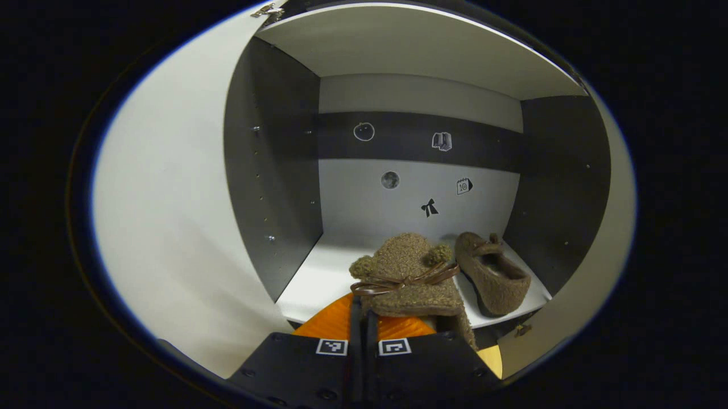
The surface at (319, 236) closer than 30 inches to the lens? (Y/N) Y
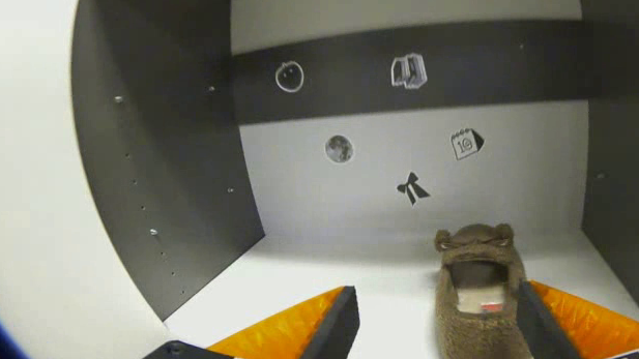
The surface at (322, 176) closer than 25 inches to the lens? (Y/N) Y
